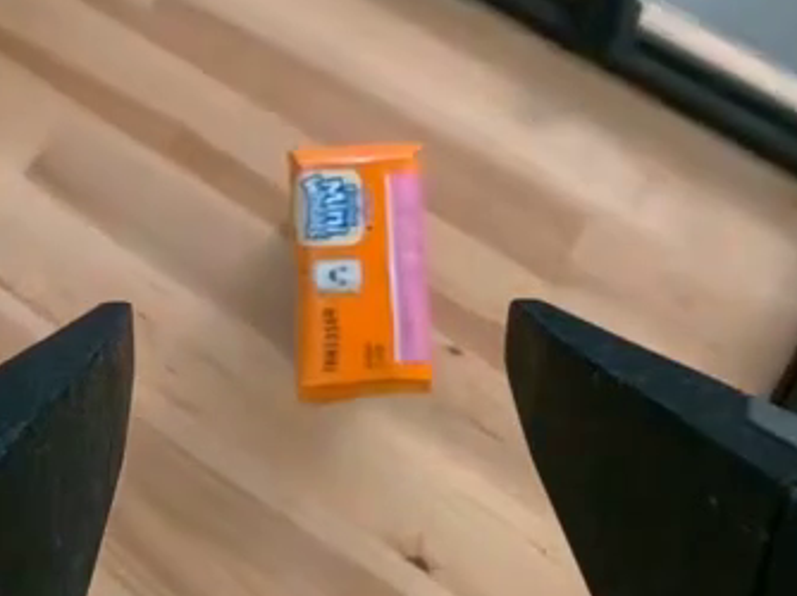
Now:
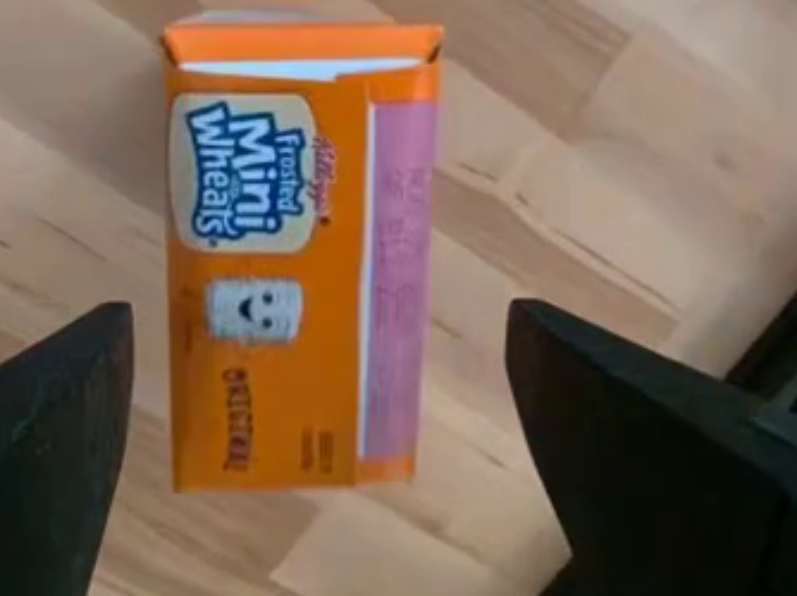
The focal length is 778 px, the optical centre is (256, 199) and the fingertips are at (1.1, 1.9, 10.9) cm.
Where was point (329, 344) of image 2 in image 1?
[376, 293]
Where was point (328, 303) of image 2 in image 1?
[373, 271]
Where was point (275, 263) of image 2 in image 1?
[346, 250]
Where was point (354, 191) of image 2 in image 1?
[382, 213]
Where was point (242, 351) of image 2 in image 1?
[332, 298]
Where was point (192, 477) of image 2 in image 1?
[306, 377]
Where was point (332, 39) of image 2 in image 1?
[365, 148]
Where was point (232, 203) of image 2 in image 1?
[324, 221]
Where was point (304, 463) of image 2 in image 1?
[367, 364]
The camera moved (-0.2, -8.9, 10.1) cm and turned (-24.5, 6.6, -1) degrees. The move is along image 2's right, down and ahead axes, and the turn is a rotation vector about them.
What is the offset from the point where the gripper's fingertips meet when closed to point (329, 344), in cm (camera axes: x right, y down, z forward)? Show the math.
Match in image 1: (376, 293)
Lens distortion: small
With the camera's turn undone = (376, 293) rotated by (24.5, -6.6, 1) degrees = (288, -46)
Shift in y = -46 − 344 = -390 px
Pixels from centre = -46 − 199 = -245 px
Depth = (focal length × move down − pixels from centre × move ahead) / shift = (778 × (-8.9) − (-245) × 10.1) / (-390) = (-6924.2 − (-2474.5)) / (-390) = -4449.7 / (-390) = 11.4 cm
Right of the camera = (x − centre x) × depth / focal length = (329 − 256) × 11.4 / 778 = 1.1 cm
Down from the camera = (y − centre y) × depth / focal length = (344 − 199) × 11.4 / 778 = 2.1 cm
Offset = (right, down, depth) − fingertips = (1.1, 2.1, 11.4) − (1.1, 1.9, 10.9) = (0.0, 0.2, 0.5) cm
If I closed now, would that point be between the fingertips? yes
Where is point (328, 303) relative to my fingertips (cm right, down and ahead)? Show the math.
Match in image 1: (373, 271)
Lens distortion: small
With the camera's turn undone = (373, 271) rotated by (24.5, -6.6, 1) degrees = (287, -70)
Shift in y = -70 − 303 = -373 px
Pixels from centre = -70 − 199 = -269 px
Depth = (focal length × move down − pixels from centre × move ahead) / shift = (778 × (-8.9) − (-269) × 10.1) / (-373) = (-6924.2 − (-2716.9)) / (-373) = -4207.3 / (-373) = 11.3 cm
Right of the camera = (x − centre x) × depth / focal length = (328 − 256) × 11.3 / 778 = 1.0 cm
Down from the camera = (y − centre y) × depth / focal length = (303 − 199) × 11.3 / 778 = 1.5 cm
Offset = (right, down, depth) − fingertips = (1.0, 1.5, 11.3) − (1.1, 1.9, 10.9) = (-0.1, -0.4, 0.4) cm
If I closed now, would that point be between the fingertips? yes
